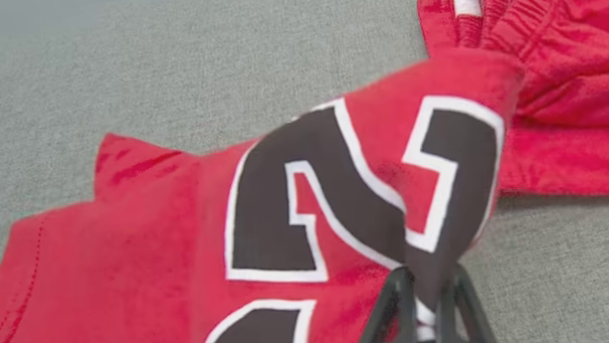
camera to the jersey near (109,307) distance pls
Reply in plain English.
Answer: The distance from the camera to the jersey near (109,307) is 173 mm.
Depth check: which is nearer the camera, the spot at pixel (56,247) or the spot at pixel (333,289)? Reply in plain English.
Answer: Of the spot at pixel (56,247) and the spot at pixel (333,289), the lower depth value goes to the spot at pixel (333,289).
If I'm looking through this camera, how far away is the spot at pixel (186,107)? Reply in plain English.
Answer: The distance between the lens and the spot at pixel (186,107) is 289 mm.
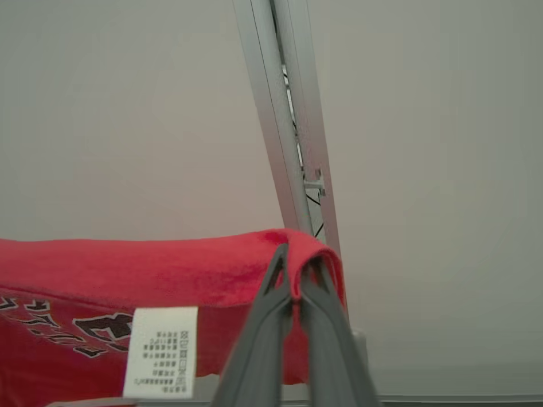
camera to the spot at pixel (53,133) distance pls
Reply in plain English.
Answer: The distance from the camera to the spot at pixel (53,133) is 431 mm.
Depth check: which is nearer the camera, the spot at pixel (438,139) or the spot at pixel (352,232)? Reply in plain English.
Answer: Of the spot at pixel (438,139) and the spot at pixel (352,232), the lower depth value goes to the spot at pixel (438,139).
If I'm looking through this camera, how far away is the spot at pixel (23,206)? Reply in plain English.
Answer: The distance between the lens and the spot at pixel (23,206) is 508 mm.
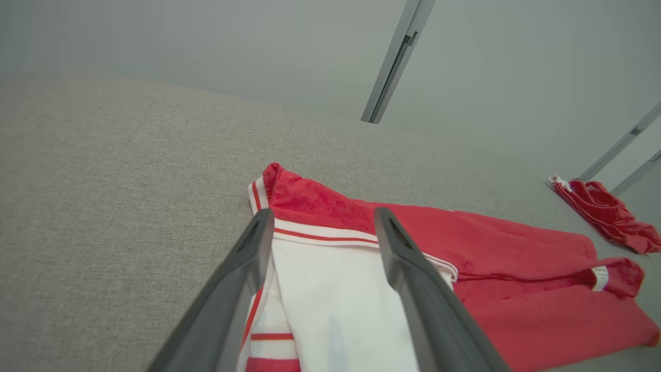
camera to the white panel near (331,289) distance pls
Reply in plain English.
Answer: The distance from the camera to the white panel near (331,289) is 183 mm.
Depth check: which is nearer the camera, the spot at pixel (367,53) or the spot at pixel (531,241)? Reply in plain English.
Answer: Of the spot at pixel (367,53) and the spot at pixel (531,241), the lower depth value goes to the spot at pixel (531,241).
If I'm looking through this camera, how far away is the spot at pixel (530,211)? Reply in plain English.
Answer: The distance between the lens and the spot at pixel (530,211) is 368 mm.
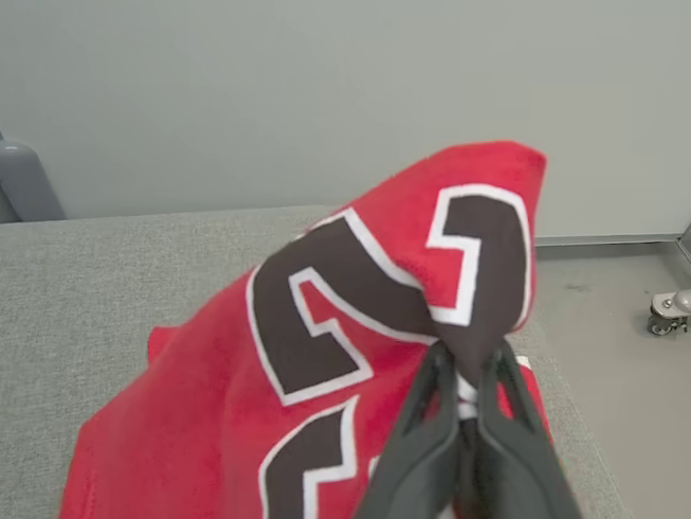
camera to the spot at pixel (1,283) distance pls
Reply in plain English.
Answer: The distance from the camera to the spot at pixel (1,283) is 318 mm.
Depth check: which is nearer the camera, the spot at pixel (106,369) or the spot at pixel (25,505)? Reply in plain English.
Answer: Of the spot at pixel (106,369) and the spot at pixel (25,505), the lower depth value goes to the spot at pixel (25,505).
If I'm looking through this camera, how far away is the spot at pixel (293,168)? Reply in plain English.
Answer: The distance between the lens and the spot at pixel (293,168) is 647 mm.
